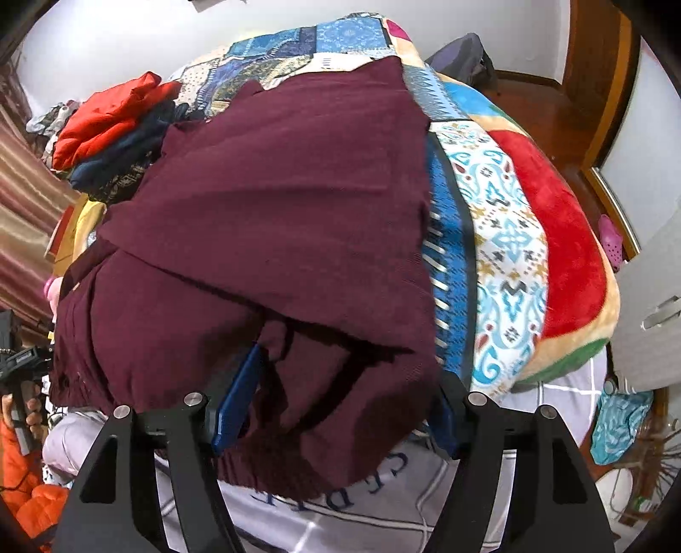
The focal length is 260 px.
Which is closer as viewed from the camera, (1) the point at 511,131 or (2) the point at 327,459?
(2) the point at 327,459

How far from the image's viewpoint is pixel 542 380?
129 mm

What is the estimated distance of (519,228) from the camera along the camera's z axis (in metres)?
0.113

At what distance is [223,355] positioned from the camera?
0.353 ft

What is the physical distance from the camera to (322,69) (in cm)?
25.7

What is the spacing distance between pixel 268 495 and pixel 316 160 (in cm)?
18.6

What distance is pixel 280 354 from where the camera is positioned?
0.105 metres

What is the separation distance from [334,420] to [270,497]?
0.081 metres

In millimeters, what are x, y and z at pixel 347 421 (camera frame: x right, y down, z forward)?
(6, 54, 93)

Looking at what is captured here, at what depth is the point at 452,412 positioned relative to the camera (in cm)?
6.7

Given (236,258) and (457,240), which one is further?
(457,240)

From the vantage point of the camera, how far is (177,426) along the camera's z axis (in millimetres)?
57

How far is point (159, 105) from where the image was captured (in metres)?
0.332

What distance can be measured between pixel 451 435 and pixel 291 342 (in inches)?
2.79

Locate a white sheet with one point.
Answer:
(362, 511)

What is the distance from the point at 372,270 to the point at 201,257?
77 mm

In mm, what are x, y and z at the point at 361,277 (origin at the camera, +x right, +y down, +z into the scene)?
(10, -2, 93)
